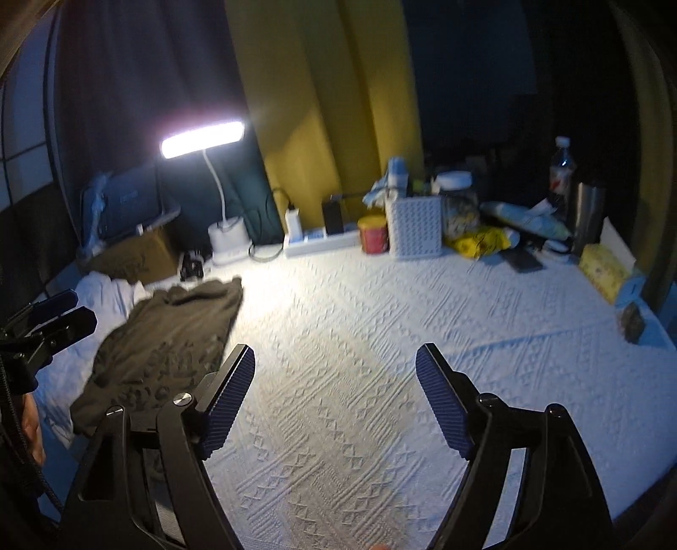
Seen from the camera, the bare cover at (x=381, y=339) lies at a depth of 317 millimeters.
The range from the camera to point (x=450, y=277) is 396 millimeters.
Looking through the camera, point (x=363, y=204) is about 540 millimeters away.
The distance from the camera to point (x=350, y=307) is 380 millimeters.
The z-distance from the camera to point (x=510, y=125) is 553 millimeters.
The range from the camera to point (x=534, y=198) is 488 millimeters.
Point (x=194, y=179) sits 514 millimeters from the camera.
